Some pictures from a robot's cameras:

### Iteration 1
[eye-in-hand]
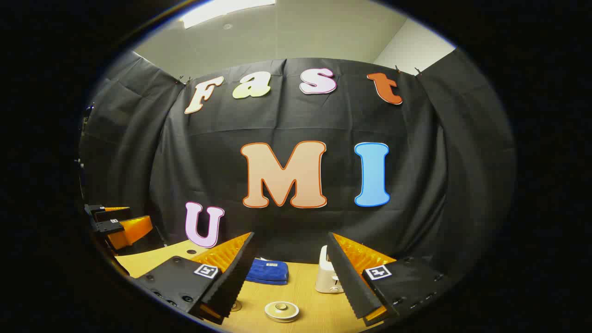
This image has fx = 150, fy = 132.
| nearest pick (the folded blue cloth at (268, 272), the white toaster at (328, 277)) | The white toaster |

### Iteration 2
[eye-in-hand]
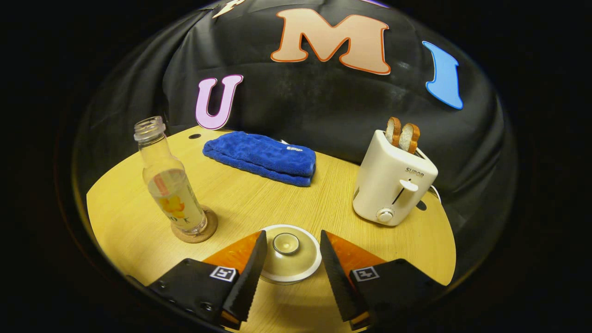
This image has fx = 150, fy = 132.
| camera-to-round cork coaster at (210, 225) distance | 8.1 in |
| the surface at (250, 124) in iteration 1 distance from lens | 25.7 in |
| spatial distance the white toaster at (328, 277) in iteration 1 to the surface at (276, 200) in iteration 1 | 15.7 in |
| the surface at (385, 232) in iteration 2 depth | 9.5 in |
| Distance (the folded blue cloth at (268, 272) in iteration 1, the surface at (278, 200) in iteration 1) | 13.6 in |
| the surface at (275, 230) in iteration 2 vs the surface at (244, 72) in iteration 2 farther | The surface at (244, 72) in iteration 2 |
